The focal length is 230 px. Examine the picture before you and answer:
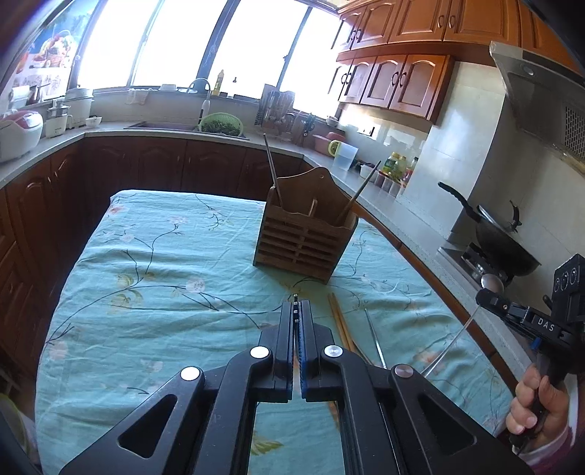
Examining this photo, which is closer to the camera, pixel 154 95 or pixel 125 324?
pixel 125 324

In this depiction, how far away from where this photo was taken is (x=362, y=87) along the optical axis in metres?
1.189

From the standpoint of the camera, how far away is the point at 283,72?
4.908ft

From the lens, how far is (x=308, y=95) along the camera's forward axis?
1.689 meters

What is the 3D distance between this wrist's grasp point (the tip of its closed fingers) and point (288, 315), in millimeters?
23

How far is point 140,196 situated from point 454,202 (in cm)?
109.4

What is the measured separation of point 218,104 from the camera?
1.369m

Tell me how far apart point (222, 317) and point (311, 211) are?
20.0 cm

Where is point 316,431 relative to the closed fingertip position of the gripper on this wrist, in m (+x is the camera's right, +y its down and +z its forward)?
(0.022, 0.161, 0.054)

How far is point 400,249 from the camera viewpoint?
2.230 ft

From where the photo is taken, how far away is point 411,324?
1.241 feet

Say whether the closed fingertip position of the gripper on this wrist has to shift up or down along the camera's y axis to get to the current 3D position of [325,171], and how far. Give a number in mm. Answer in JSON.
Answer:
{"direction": "up", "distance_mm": 169}

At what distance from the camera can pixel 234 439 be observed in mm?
41

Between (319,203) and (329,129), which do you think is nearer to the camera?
(319,203)

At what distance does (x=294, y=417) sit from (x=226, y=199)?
51.2cm

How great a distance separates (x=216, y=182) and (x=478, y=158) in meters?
1.365

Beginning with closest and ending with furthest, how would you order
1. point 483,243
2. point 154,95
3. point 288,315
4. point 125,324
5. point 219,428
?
point 219,428 < point 288,315 < point 125,324 < point 483,243 < point 154,95

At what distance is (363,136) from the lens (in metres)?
1.614

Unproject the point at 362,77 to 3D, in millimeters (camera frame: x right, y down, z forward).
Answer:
(461, -1204, 1177)

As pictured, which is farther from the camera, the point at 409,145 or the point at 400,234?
the point at 409,145

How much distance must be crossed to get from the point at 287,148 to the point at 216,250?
3.817 feet

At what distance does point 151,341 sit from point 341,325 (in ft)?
0.885

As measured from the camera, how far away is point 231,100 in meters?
1.393

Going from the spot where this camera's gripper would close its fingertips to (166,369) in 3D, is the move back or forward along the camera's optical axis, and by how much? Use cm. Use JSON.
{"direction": "forward", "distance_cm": 5.9}

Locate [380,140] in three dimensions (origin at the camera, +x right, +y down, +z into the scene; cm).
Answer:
(62.4, -81.8, 144.5)

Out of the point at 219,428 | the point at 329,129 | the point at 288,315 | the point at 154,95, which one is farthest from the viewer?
the point at 329,129

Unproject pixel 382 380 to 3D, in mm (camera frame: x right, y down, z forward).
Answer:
(31, 47, 67)
